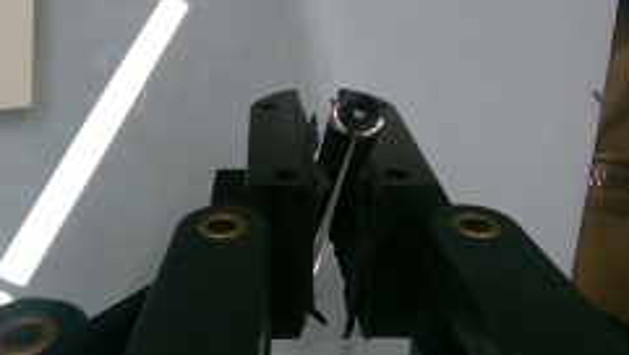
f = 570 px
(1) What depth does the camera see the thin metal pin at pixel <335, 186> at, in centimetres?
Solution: around 9.4 centimetres
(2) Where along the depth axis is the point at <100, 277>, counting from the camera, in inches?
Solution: around 4.8 inches
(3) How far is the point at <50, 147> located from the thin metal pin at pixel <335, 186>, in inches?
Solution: around 3.1 inches
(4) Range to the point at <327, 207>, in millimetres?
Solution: around 96 millimetres
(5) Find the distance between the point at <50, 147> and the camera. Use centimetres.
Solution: around 13.4 centimetres
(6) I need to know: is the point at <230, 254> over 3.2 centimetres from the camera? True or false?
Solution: true
